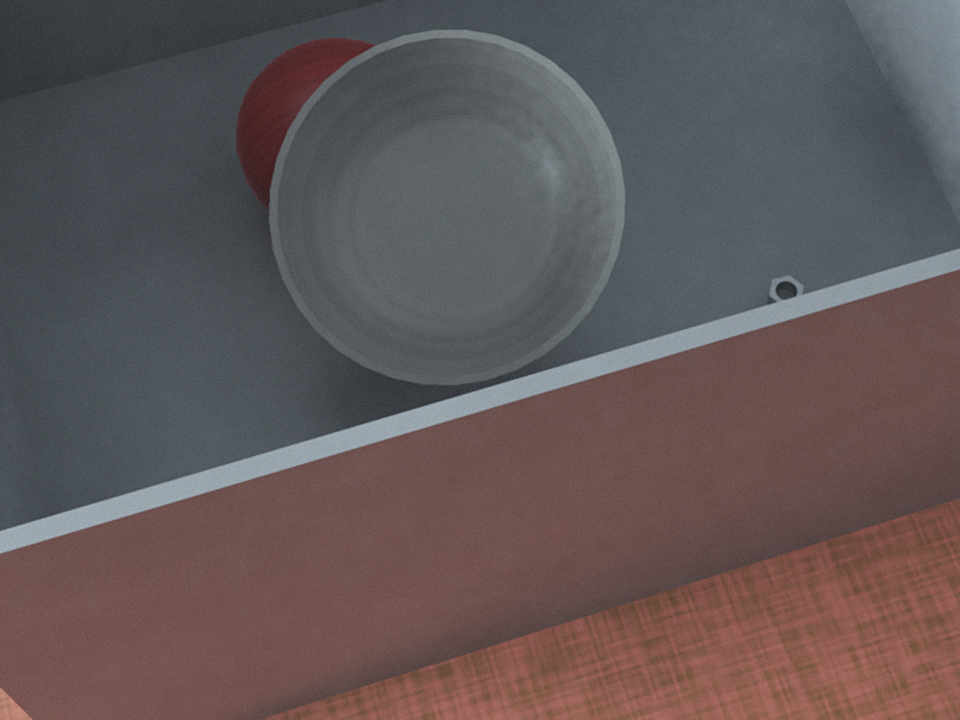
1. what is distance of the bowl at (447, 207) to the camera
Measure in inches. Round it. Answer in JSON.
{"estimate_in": 25}
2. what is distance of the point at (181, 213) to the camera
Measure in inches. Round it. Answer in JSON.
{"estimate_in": 28}
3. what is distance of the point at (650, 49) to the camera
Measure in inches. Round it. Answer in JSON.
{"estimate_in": 29}
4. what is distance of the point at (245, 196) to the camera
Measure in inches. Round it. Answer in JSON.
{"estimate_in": 28}
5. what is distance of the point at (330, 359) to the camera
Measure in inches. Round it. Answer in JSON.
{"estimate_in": 27}
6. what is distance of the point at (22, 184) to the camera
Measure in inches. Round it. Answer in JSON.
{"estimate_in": 28}
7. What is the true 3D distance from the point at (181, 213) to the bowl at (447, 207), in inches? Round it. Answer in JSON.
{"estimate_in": 5}
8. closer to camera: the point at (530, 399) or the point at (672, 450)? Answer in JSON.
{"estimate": "point at (530, 399)"}
